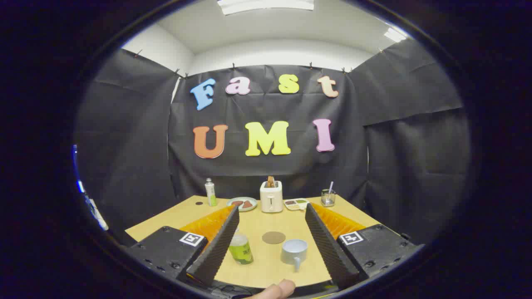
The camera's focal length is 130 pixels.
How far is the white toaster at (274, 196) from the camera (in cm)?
73.9
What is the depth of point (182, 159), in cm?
98.8
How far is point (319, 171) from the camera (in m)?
0.994
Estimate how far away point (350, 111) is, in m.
1.004
